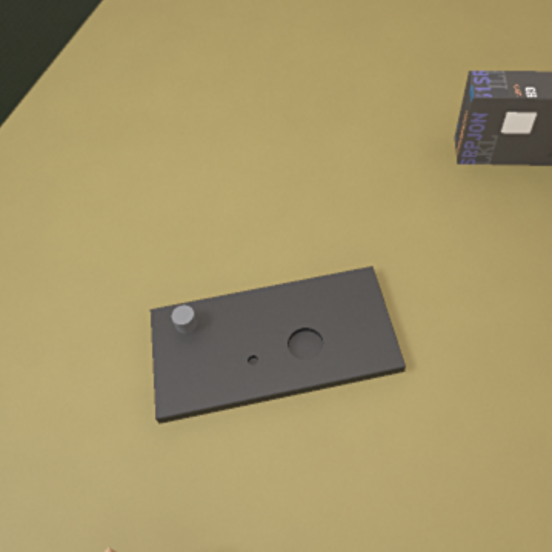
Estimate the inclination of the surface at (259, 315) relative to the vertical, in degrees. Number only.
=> 90
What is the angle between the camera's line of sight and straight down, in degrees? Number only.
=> 34
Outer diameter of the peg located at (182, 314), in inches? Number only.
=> 0.5
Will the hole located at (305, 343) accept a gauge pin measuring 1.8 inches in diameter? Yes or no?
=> no
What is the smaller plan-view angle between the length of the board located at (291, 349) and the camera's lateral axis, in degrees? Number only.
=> 10
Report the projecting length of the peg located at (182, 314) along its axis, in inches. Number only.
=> 0.5
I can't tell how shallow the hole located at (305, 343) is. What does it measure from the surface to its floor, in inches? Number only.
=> 0.2
